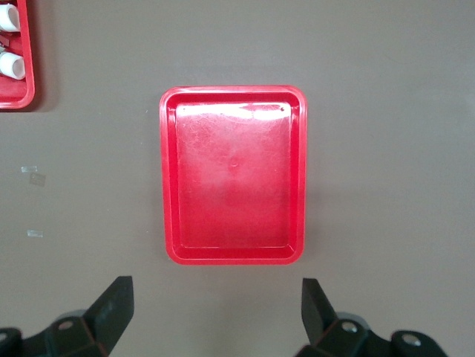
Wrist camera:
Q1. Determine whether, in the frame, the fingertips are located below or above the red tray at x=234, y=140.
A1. below

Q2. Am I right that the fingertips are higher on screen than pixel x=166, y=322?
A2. yes

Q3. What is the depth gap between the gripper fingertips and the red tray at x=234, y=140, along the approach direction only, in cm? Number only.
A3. 39.6

